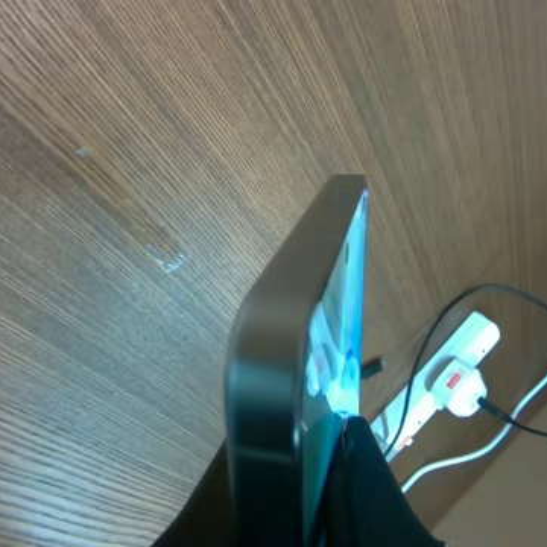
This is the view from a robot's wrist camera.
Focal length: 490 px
**Check the wrist cam and decide if the hand goes up or down to aim at the phone.**
up

